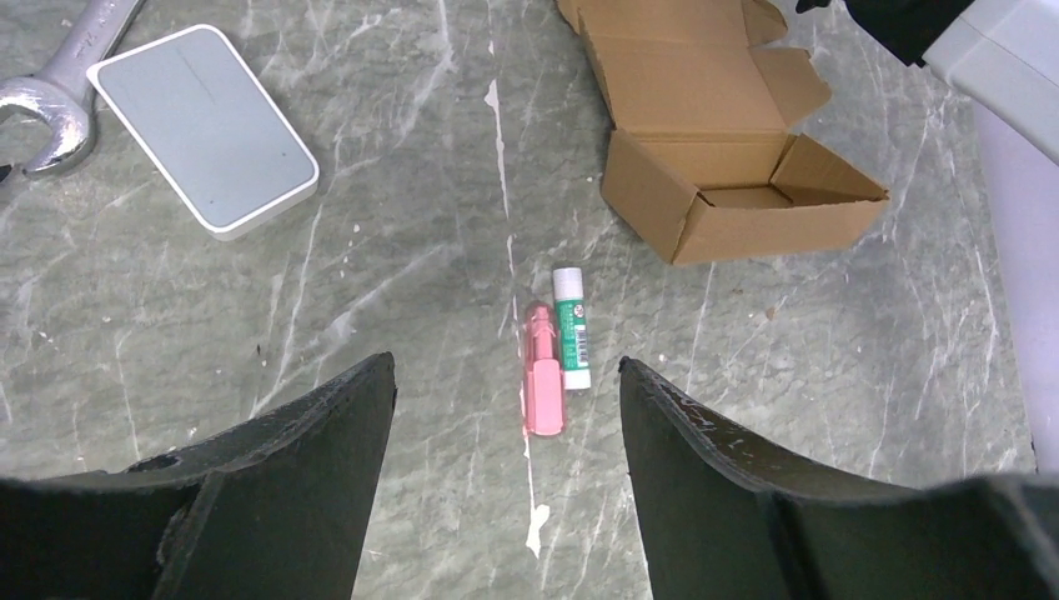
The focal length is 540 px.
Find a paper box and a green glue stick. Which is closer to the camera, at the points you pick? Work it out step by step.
Paper box: at (726, 188), depth: about 44.8 cm
Green glue stick: at (567, 284), depth: about 36.6 cm
Compare the depths: 36.6 < 44.8
Answer: green glue stick
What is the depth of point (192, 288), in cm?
29.5
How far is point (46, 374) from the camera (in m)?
0.27
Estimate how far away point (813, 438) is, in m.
0.46
